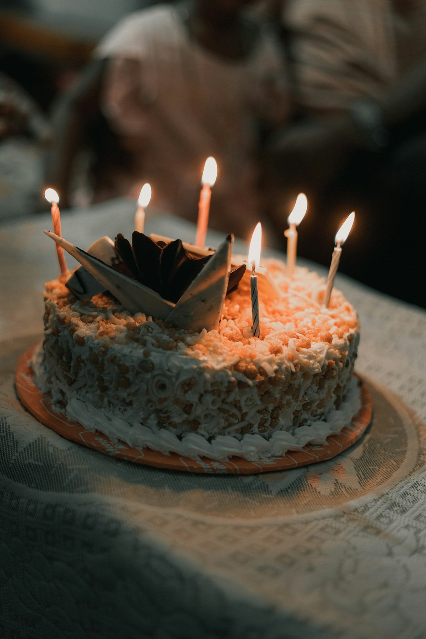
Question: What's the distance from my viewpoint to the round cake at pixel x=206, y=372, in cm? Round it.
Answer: 50 cm

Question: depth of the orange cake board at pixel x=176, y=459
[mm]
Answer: 516 mm

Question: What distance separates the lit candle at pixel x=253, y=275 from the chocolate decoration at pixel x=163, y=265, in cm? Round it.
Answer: 6 cm

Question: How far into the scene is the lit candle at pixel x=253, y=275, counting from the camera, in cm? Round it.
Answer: 52 cm

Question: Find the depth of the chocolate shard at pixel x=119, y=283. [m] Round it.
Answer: 0.53 m

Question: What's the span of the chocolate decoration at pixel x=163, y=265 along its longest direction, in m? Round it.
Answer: 0.08 m

